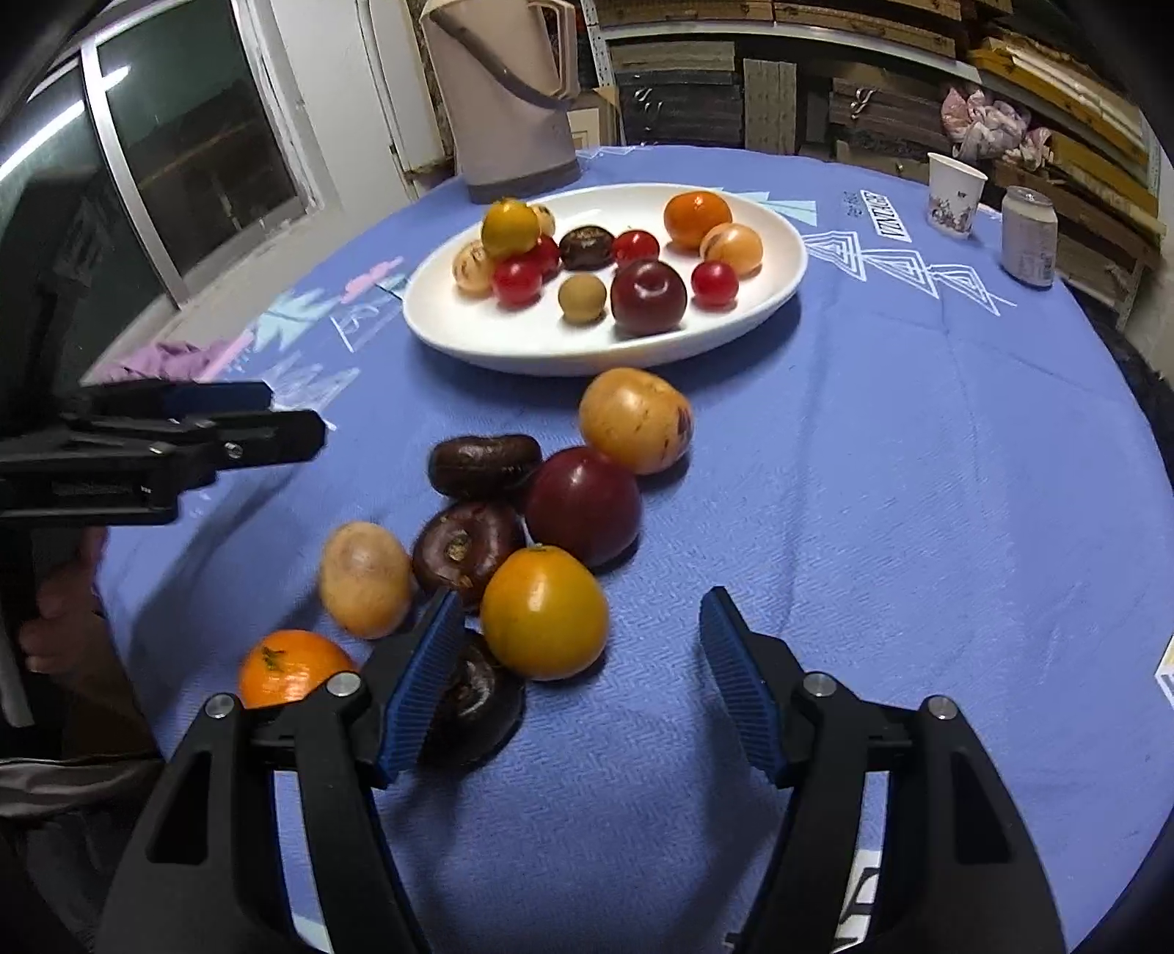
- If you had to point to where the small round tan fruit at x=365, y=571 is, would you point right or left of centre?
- left
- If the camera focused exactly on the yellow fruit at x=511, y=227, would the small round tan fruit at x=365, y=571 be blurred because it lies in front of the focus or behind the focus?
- in front of the focus
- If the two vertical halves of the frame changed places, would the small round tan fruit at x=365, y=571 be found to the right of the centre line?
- yes
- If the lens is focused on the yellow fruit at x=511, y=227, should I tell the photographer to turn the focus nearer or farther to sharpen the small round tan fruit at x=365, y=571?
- nearer
